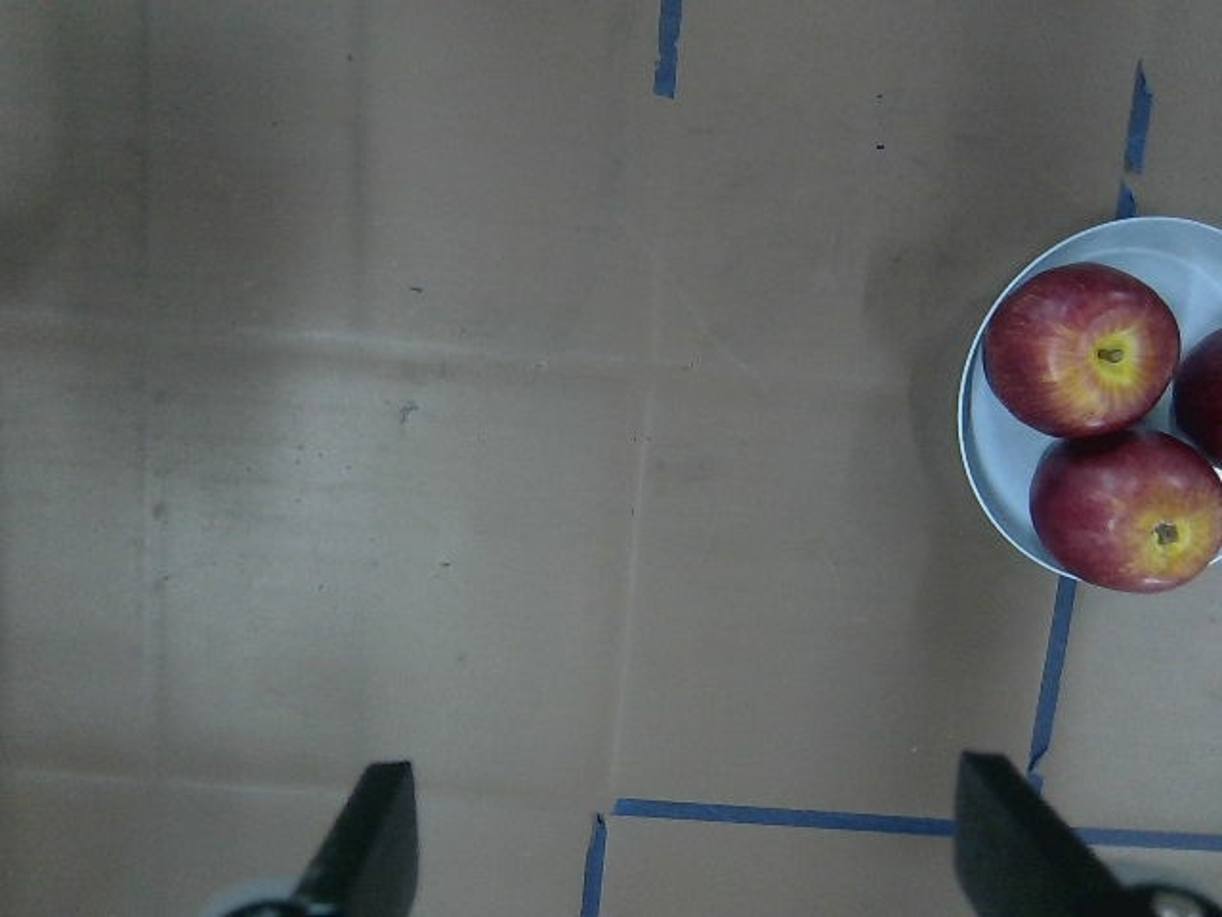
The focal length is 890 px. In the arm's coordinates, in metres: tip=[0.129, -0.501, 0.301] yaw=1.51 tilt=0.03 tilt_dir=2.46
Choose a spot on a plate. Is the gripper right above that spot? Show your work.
Plate: pixel (1173, 253)
Where the gripper would land: (628, 521)
Offset right in the picture ~ 0.275 m
Offset up in the picture ~ 0.129 m
Picture right, in the arm's axes = (cos(yaw), sin(yaw)) = (cos(1.51), sin(1.51)) = (0.061, 0.998)
Picture up, in the arm's axes = (-sin(yaw), cos(yaw)) = (-0.998, 0.061)
Move = offset right * picture right + offset up * picture up = 0.275 * (0.061, 0.998) + 0.129 * (-0.998, 0.061) = (-0.112, 0.282) m
Target = tip + move = (0.129, -0.501) + (-0.112, 0.282) = (0.017, -0.219) m
Distance to move = sqrt((-0.112)**2 + 0.282**2) = 0.303 m
Lined up (within 0.02 m)? 0.303 >= 0.02, so no
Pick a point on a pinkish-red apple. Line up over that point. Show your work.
Pinkish-red apple: pixel (1186, 400)
Where the gripper would land: (628, 521)
Offset right in the picture ~ 0.273 m
Offset up in the picture ~ 0.057 m
Picture right, in the arm's axes = (cos(yaw), sin(yaw)) = (cos(1.51), sin(1.51)) = (0.061, 0.998)
Picture up, in the arm's axes = (-sin(yaw), cos(yaw)) = (-0.998, 0.061)
Move = offset right * picture right + offset up * picture up = 0.273 * (0.061, 0.998) + 0.057 * (-0.998, 0.061) = (-0.040, 0.276) m
Target = tip + move = (0.129, -0.501) + (-0.040, 0.276) = (0.089, -0.225) m
Distance to move = sqrt((-0.040)**2 + 0.276**2) = 0.279 m
Lined up before moving (within 0.02 m)? 0.279 >= 0.02, so no
